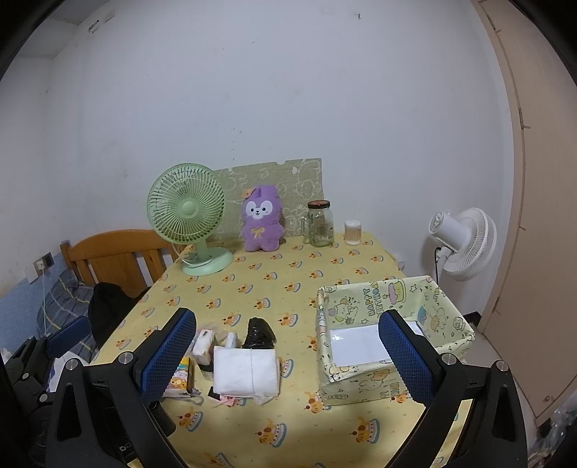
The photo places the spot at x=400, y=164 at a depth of 70.0 cm.
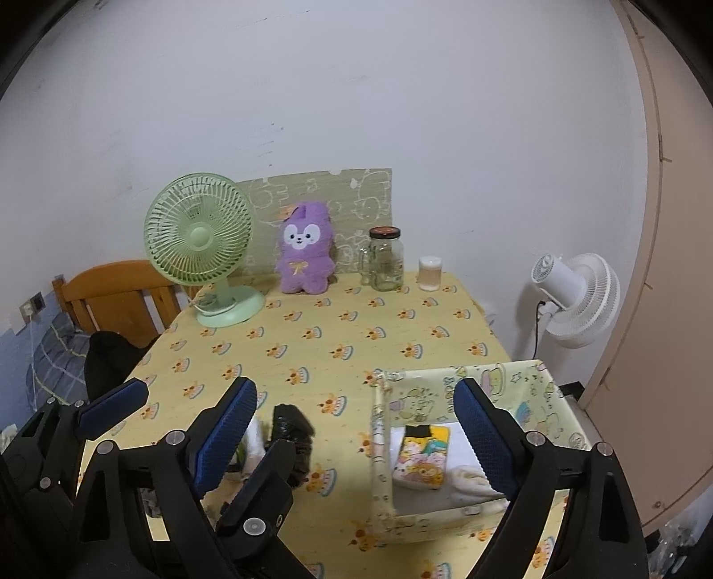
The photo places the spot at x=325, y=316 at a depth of 55.5 cm.
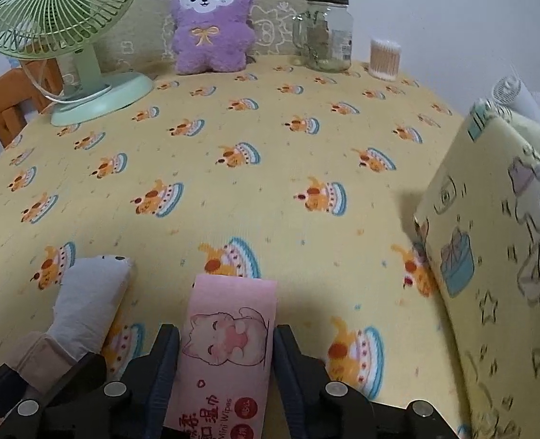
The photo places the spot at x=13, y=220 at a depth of 18.6 cm.
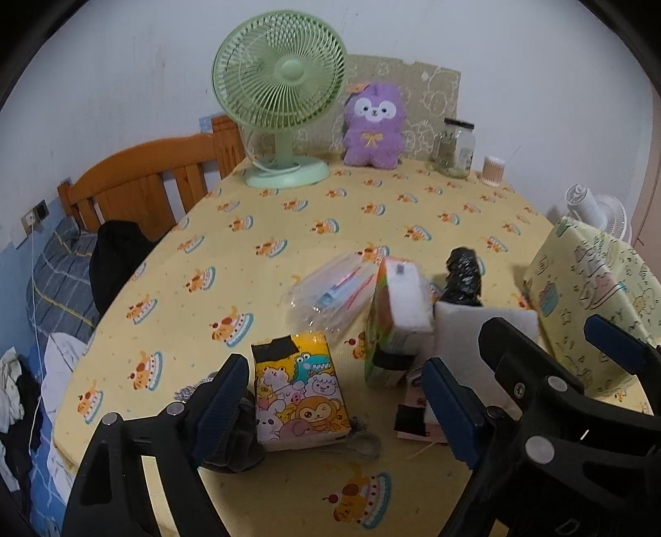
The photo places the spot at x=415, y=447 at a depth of 12.8 cm.
